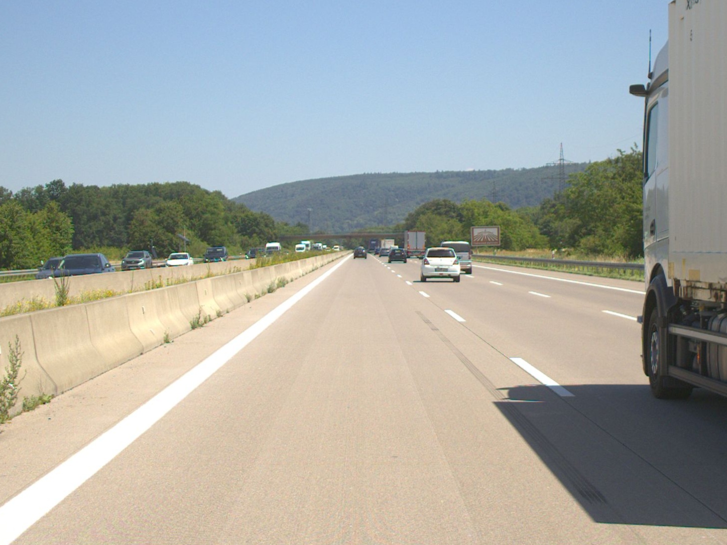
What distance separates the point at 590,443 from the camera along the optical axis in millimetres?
13302

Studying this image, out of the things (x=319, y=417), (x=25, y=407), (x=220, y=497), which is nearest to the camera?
(x=220, y=497)

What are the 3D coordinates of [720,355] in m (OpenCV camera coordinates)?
(3.12, 0.72, 15.02)

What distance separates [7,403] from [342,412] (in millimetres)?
3295

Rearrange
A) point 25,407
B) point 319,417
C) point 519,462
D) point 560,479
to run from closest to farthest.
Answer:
point 560,479
point 519,462
point 25,407
point 319,417

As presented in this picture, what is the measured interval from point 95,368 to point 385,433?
595 centimetres

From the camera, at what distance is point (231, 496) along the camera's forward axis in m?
10.4

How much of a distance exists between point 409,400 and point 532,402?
1.21m

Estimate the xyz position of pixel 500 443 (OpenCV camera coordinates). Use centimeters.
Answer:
(106, 131, 1327)

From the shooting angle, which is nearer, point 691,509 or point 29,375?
point 691,509

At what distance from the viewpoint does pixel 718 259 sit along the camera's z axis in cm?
1446

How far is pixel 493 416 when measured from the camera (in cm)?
1538

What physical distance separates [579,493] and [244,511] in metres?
2.16

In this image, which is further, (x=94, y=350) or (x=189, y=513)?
(x=94, y=350)

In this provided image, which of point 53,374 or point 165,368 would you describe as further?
point 165,368

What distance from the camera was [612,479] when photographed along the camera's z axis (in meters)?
11.3

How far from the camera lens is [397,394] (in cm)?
1767

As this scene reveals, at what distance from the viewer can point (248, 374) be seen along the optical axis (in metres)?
20.2

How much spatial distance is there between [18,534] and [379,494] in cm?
238

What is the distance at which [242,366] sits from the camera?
70.2ft

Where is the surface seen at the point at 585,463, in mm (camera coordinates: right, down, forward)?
(1550, 1330, 12027)

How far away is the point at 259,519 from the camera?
9602 millimetres

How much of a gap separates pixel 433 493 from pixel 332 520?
1.12m
